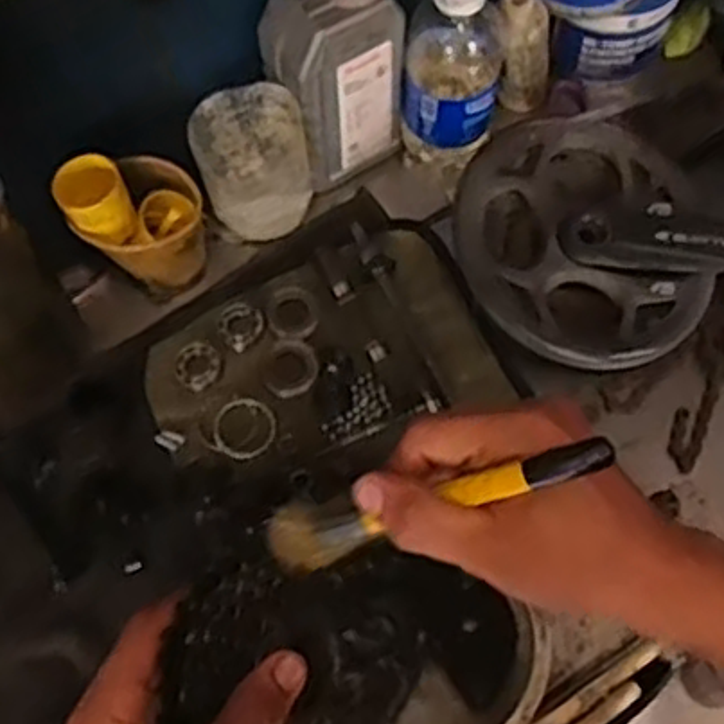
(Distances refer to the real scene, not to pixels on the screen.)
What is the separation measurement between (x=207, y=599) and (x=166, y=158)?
0.292 m

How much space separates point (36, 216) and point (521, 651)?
393 mm

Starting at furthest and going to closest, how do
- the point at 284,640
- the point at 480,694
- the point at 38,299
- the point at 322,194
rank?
the point at 322,194
the point at 38,299
the point at 480,694
the point at 284,640

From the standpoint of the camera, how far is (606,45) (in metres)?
0.719

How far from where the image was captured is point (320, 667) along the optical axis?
0.568 metres

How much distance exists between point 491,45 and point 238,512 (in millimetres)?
343

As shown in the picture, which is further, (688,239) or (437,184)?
(437,184)

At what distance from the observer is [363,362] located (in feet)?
2.177

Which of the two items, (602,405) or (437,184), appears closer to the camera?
(602,405)

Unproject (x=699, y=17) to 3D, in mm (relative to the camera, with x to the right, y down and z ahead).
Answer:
(251, -256, 752)

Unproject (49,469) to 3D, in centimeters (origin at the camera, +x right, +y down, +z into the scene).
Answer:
(-19.5, 6.7, 64.6)

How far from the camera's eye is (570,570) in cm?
40.8

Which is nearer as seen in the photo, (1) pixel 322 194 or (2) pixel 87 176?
(2) pixel 87 176

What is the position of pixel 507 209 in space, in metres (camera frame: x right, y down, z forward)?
(0.099, -0.104, 0.690)

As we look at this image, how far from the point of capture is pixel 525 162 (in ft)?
2.233

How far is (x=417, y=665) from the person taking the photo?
0.569m

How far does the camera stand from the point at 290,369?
2.159 ft

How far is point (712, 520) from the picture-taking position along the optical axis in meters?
0.616

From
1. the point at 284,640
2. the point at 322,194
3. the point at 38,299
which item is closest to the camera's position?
the point at 284,640

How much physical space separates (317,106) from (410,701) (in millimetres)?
361

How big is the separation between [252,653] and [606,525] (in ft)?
0.534

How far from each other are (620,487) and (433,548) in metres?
0.080

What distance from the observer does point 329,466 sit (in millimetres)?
612
